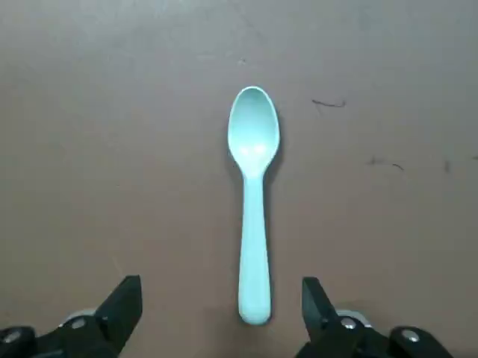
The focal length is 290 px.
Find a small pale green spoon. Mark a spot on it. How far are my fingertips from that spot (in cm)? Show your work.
Where the fingertips would meet: at (224, 281), depth ≈ 15.6 cm
Small pale green spoon: at (253, 202), depth ≈ 18.4 cm
Forward = object depth − fingertip depth = 18.4 − 15.6 = 2.8 cm
Right of the fingertips ≈ 1.7 cm
Down from the fingertips ≈ -4.0 cm
Total distance = √(forward² + right² + down²) = √(2.8² + 1.7² + (-4.0)²) = 5.2 cm
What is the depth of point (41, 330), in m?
0.224
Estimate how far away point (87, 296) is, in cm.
21.6
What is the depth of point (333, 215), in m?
0.184
